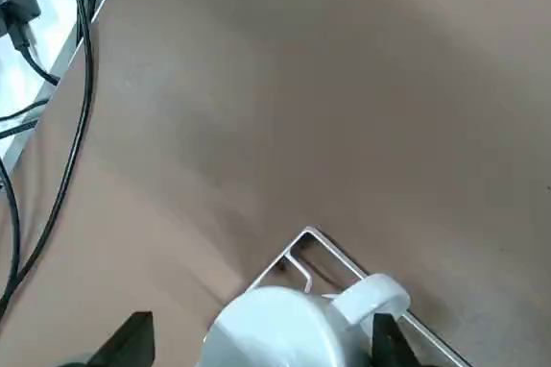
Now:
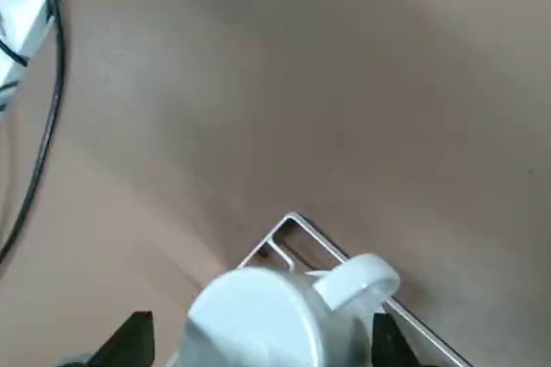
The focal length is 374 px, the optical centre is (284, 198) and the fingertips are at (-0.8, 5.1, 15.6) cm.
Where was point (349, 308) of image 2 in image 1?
[366, 322]
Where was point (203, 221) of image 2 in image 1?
[221, 234]
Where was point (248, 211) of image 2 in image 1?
[265, 225]
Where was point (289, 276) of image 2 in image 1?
[308, 295]
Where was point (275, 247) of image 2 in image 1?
[293, 261]
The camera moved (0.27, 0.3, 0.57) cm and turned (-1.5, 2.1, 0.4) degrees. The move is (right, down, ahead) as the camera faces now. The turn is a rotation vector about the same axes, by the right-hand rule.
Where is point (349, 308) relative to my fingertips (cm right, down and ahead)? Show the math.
In image 1: (366, 322)
Lens distortion: small
Without the rotation = (366, 322) rotated by (1.5, -2.1, -0.4) degrees = (352, 310)
Shift in x = 352 - 349 = 3 px, too small to triangulate
Estimated depth ≈ 14.1 cm
Right of the camera = (x - centre x) × depth / focal length = (349 - 284) × 14.1 / 374 = 2.5 cm
Down from the camera = (y - centre y) × depth / focal length = (308 - 198) × 14.1 / 374 = 4.1 cm
Offset = (right, down, depth) - fingertips = (2.5, 4.1, 14.1) - (-0.8, 5.1, 15.6) = (3.3, -1.0, -1.5) cm
Is that point where the fingertips would close? maybe
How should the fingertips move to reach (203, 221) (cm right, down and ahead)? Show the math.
In image 1: (221, 234)
Lens distortion: small
Without the rotation = (221, 234) rotated by (1.5, -2.1, -0.4) degrees = (207, 225)
Shift in x = 207 - 203 = 4 px, too small to triangulate
Estimated depth ≈ 29.0 cm
Right of the camera = (x - centre x) × depth / focal length = (203 - 284) × 29.0 / 374 = -6.3 cm
Down from the camera = (y - centre y) × depth / focal length = (221 - 198) × 29.0 / 374 = 1.8 cm
Offset = (right, down, depth) - fingertips = (-6.3, 1.8, 29.0) - (-0.8, 5.1, 15.6) = (-5.5, -3.3, 13.4) cm
Is that point where the fingertips would close? no
